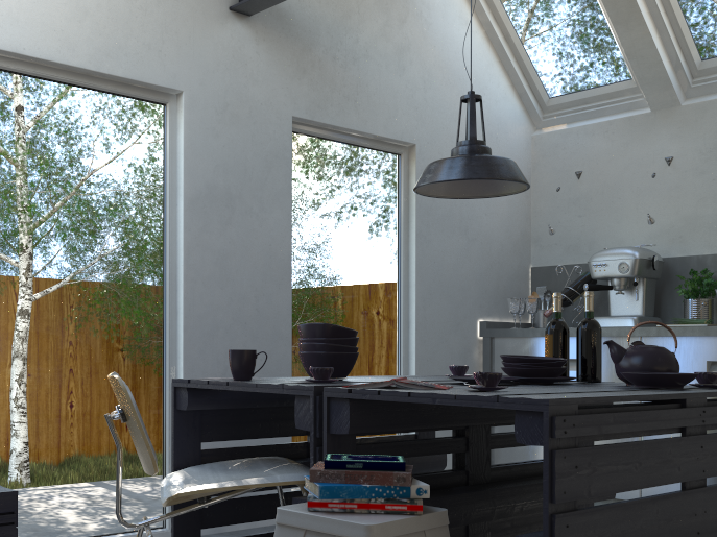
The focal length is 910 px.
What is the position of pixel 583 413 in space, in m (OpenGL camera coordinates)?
(0.56, -0.37, -2.36)

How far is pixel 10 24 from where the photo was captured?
3.74 m

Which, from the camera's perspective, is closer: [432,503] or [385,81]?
[432,503]

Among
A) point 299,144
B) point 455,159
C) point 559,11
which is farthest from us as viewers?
point 559,11

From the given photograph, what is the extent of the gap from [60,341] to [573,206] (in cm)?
359

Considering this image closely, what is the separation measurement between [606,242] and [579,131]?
2.45 ft

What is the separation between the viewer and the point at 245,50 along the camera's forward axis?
4.65 metres

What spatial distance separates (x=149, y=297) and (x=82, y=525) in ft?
3.61

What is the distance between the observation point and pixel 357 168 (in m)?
5.30

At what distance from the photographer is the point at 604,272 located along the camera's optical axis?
5.55 meters

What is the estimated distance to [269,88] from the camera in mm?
4754

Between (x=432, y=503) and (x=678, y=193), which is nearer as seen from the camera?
(x=432, y=503)

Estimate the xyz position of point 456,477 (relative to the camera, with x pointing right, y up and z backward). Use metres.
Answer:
(0.33, -0.72, -3.17)

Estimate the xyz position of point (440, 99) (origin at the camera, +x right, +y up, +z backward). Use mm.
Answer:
(495, 1012, -5754)

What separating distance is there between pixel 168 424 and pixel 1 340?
0.92 metres

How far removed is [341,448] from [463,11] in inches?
154

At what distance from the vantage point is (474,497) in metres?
3.07

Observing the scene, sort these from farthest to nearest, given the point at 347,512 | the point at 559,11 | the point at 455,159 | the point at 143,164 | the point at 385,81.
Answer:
the point at 559,11 → the point at 385,81 → the point at 143,164 → the point at 455,159 → the point at 347,512

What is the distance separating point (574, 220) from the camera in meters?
6.15

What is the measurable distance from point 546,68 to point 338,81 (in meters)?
1.72

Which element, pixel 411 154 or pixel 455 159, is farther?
pixel 411 154

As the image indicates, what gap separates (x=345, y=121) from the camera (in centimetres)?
514

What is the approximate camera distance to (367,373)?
5254mm
